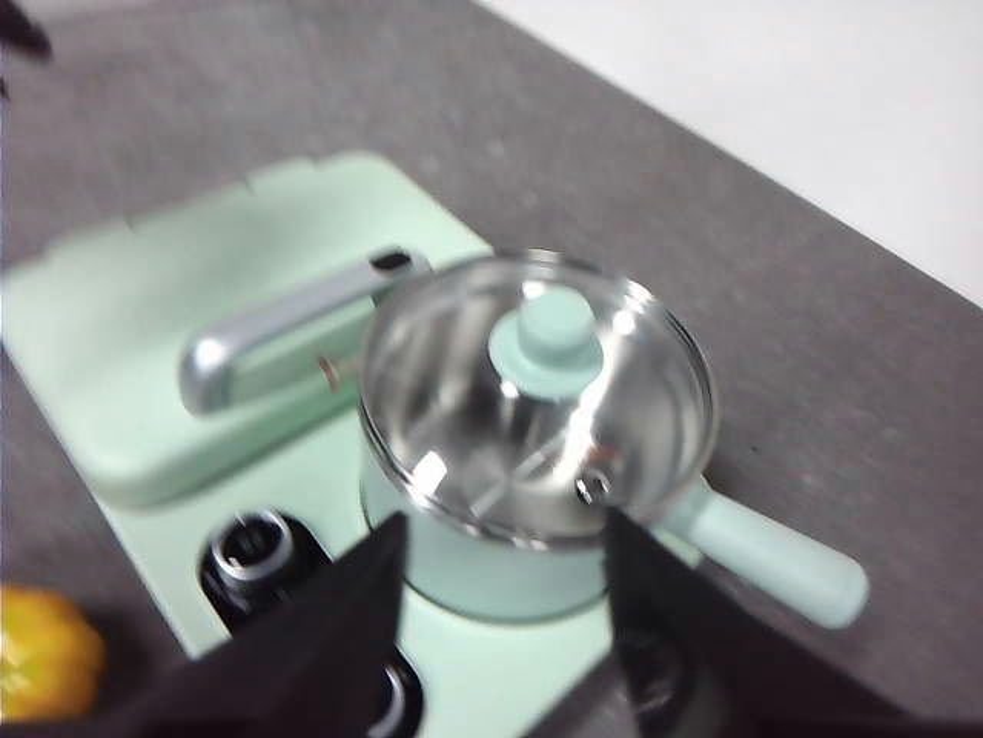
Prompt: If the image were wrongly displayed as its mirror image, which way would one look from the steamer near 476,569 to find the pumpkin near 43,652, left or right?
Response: right

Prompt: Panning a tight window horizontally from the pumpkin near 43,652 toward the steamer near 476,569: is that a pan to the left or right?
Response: right

